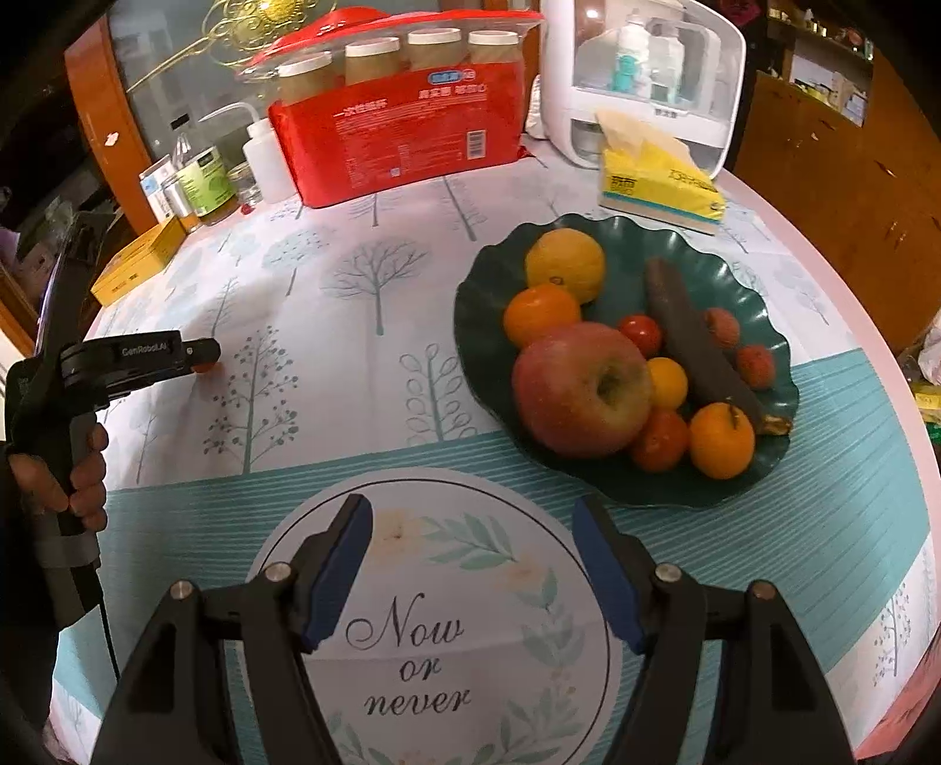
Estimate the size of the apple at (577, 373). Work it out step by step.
True size ≈ 5.9 cm
Edges: (566, 326), (599, 457)
Apparent size = √((599 - 566)² + (457 - 326)²) = 135 px
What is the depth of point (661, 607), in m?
0.07
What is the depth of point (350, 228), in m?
0.33
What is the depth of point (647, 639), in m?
0.06
